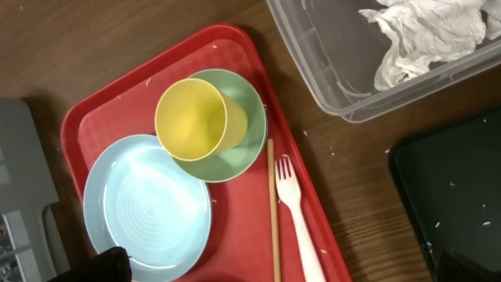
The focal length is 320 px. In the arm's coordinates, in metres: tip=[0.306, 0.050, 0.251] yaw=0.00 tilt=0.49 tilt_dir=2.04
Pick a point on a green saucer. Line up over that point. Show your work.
Green saucer: at (224, 165)
Spot straight below the gripper: (339, 181)
Offset right in the picture ≈ -0.119 m
Offset up in the picture ≈ 0.016 m
Picture right, in the arm's axes = (cos(yaw), sin(yaw)) = (cos(0.00), sin(0.00)) = (1.000, 0.000)
Picture up, in the arm's axes = (-sin(yaw), cos(yaw)) = (0.000, 1.000)
Move = offset right × picture right + offset up × picture up = -0.119 × (1.000, 0.000) + 0.016 × (0.000, 1.000) = (-0.119, 0.016) m
Goal = tip + move = (0.306, 0.050) + (-0.119, 0.016) = (0.187, 0.066) m
Length of the move = √((-0.119)² + 0.016²) = 0.120 m
Already lined up (within 0.02 m)? 0.120 ≥ 0.02, so no
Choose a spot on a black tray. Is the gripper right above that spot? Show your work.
Black tray: at (448, 162)
Spot straight below the gripper: (339, 181)
Offset right in the picture ≈ 0.110 m
Offset up in the picture ≈ 0.023 m
Picture right, in the arm's axes = (cos(yaw), sin(yaw)) = (cos(0.00), sin(0.00)) = (1.000, 0.000)
Picture up, in the arm's axes = (-sin(yaw), cos(yaw)) = (0.000, 1.000)
Move = offset right × picture right + offset up × picture up = 0.110 × (1.000, 0.000) + 0.023 × (0.000, 1.000) = (0.110, 0.023) m
Goal = tip + move = (0.306, 0.050) + (0.110, 0.023) = (0.416, 0.073) m
Length of the move = √(0.110² + 0.023²) = 0.112 m
Lined up (within 0.02 m)? 0.112 ≥ 0.02, so no
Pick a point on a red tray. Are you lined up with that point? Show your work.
Red tray: at (113, 115)
Spot straight below the gripper: (339, 181)
Offset right in the picture ≈ -0.296 m
Offset up in the picture ≈ 0.079 m
Picture right, in the arm's axes = (cos(yaw), sin(yaw)) = (cos(0.00), sin(0.00)) = (1.000, 0.000)
Picture up, in the arm's axes = (-sin(yaw), cos(yaw)) = (0.000, 1.000)
Move = offset right × picture right + offset up × picture up = -0.296 × (1.000, 0.000) + 0.079 × (0.000, 1.000) = (-0.296, 0.079) m
Goal = tip + move = (0.306, 0.050) + (-0.296, 0.079) = (0.010, 0.129) m
Length of the move = √((-0.296)² + 0.079²) = 0.306 m
Lined up (within 0.02 m)? 0.306 ≥ 0.02, so no
